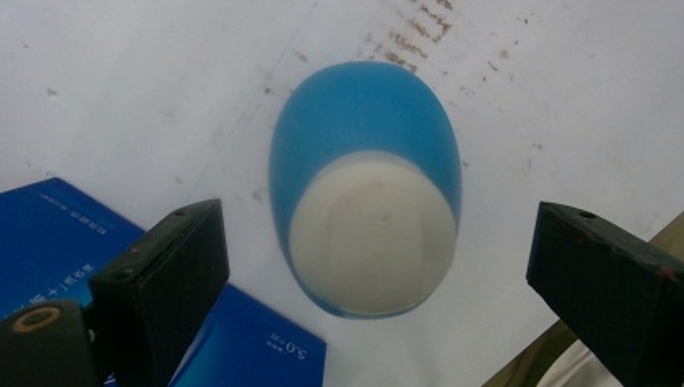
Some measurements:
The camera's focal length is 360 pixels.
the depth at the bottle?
6cm
